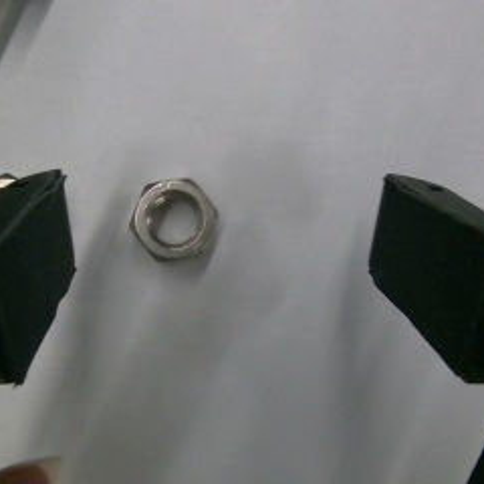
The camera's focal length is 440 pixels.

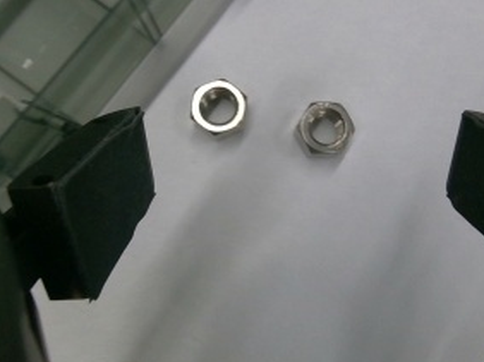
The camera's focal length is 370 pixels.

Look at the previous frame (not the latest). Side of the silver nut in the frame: left.
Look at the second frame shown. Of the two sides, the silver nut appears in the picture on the right.
